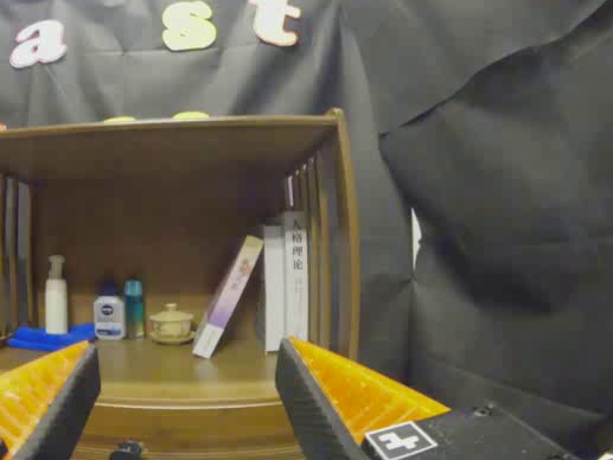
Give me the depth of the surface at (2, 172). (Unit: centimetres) Close to 50.9 centimetres.
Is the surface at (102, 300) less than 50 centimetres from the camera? No.
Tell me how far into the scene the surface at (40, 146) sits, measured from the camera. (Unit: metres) Looks like 0.414 metres.
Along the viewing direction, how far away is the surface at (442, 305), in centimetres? About 98.9 centimetres from the camera.
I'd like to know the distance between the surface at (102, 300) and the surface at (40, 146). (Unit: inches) roughly 14.9 inches
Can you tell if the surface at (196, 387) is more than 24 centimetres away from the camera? Yes.
